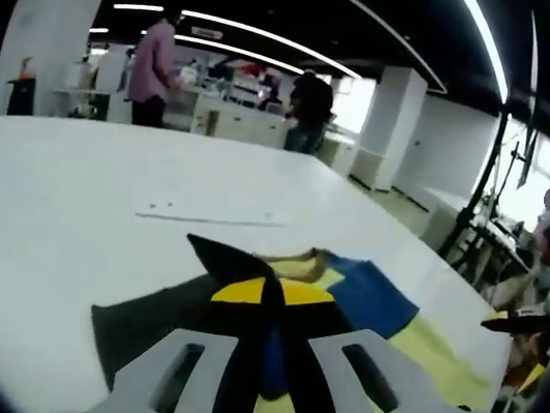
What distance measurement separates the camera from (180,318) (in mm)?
193

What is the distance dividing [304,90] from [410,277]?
7.219ft

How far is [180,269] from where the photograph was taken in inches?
9.97

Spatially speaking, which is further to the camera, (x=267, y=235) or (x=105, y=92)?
(x=105, y=92)

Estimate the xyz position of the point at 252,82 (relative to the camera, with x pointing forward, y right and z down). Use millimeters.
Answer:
(5255, -598, -3342)

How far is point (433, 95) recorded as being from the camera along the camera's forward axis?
3609 millimetres

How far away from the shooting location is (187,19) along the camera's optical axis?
371.1cm

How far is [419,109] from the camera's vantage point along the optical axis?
11.824 ft

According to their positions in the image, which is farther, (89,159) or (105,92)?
(105,92)

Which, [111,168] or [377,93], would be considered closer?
[111,168]

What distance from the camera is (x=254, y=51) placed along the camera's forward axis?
5085 millimetres

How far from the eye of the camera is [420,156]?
13.313 feet

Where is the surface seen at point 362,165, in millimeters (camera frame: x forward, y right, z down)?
(4064, 1737, -793)

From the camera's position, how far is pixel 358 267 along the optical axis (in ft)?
1.20

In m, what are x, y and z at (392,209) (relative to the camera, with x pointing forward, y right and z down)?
(3.434, 2.034, 0.090)

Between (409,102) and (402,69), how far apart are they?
71.8 cm

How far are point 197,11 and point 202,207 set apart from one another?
16.370 ft

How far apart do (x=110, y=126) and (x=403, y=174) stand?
5272 millimetres

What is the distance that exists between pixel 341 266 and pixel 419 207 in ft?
15.95

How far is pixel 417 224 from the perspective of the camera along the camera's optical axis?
3.16 m

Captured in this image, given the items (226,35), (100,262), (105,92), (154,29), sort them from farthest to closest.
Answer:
1. (226,35)
2. (105,92)
3. (154,29)
4. (100,262)

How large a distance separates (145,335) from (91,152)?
51.1cm

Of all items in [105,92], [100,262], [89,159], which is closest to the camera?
[100,262]
